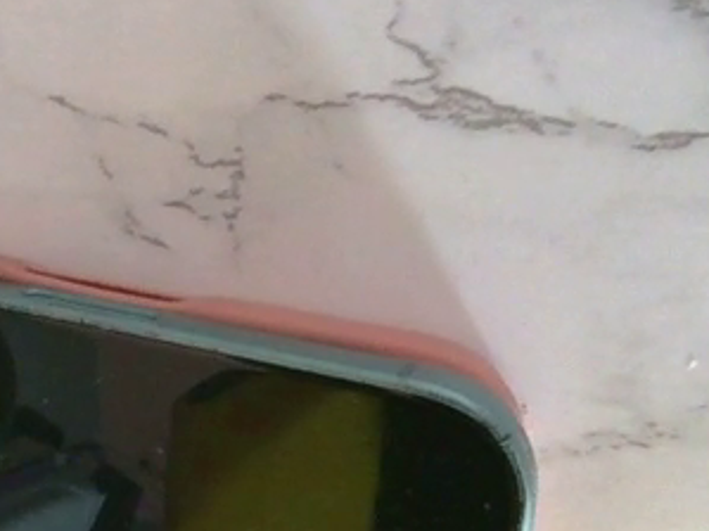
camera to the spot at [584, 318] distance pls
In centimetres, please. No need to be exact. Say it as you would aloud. Eleven centimetres.
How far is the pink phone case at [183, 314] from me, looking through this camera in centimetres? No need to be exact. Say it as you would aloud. Eleven centimetres.
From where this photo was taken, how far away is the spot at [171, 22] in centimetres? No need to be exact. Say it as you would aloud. Eleven centimetres.
